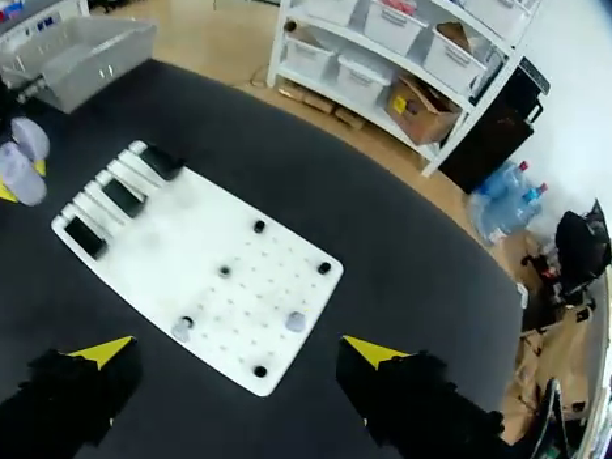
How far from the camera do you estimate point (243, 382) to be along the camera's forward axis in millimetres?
214

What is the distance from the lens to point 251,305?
248 mm

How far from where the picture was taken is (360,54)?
1365 millimetres

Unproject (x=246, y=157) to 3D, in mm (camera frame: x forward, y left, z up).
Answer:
(332, 72, 90)

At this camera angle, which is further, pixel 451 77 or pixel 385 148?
pixel 385 148

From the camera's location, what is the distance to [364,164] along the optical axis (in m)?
0.38

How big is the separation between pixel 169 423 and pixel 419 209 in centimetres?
39.5

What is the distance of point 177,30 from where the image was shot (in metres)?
1.77

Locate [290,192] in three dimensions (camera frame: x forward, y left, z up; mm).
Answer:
(324, 17, 43)

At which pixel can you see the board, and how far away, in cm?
(148, 220), 25.3 cm

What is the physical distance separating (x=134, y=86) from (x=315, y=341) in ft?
1.52

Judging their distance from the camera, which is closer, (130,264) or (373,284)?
(130,264)

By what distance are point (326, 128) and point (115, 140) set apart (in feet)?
4.54

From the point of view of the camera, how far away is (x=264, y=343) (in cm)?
23.5

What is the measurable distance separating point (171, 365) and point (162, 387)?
0.02m

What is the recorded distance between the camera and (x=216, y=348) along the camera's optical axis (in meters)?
0.22

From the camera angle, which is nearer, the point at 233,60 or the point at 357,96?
the point at 357,96

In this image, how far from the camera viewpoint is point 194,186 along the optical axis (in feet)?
0.94
